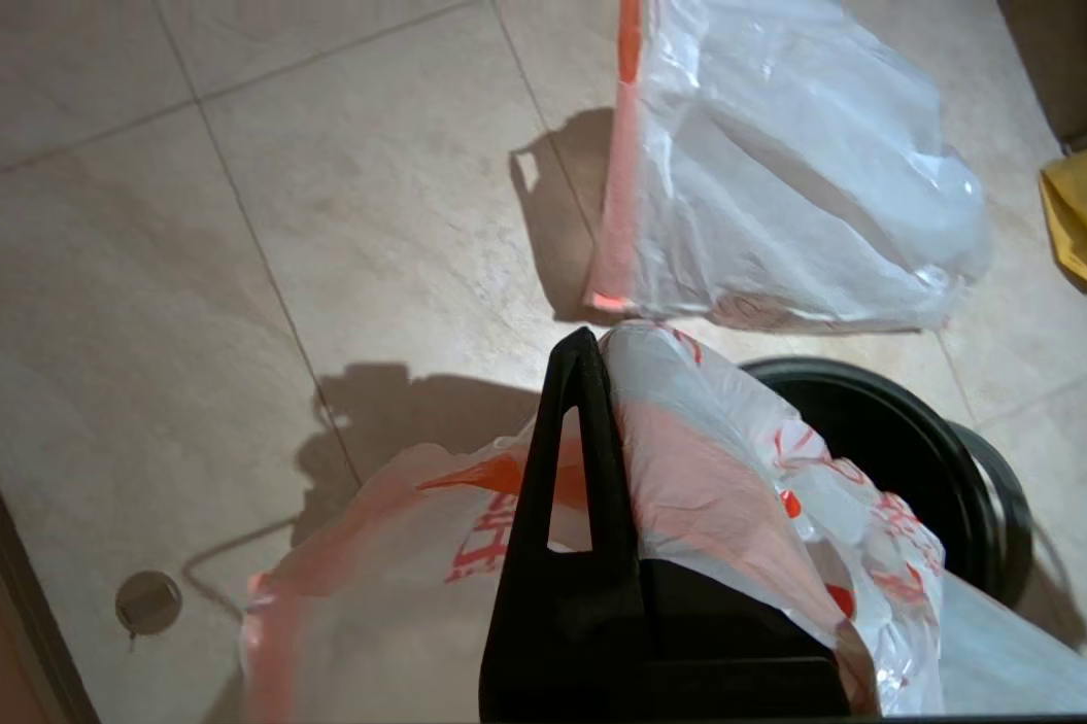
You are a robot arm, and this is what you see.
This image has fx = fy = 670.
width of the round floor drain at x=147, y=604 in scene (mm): 60
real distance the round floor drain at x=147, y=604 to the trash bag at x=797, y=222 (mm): 662
